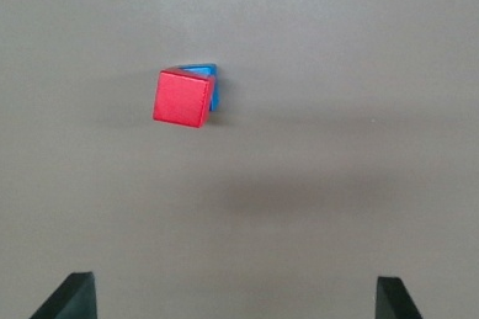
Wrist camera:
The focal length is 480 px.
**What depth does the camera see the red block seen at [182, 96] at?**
45.8 cm.

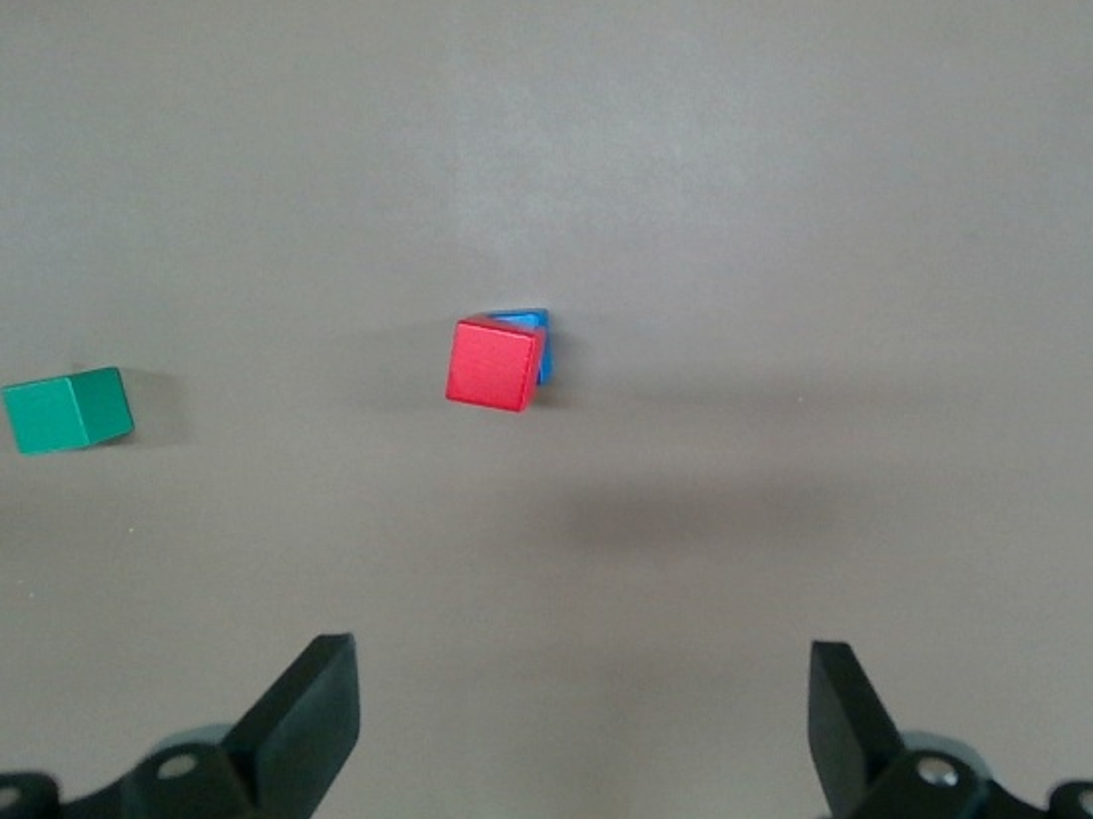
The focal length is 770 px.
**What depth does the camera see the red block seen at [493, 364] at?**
46.1 cm.

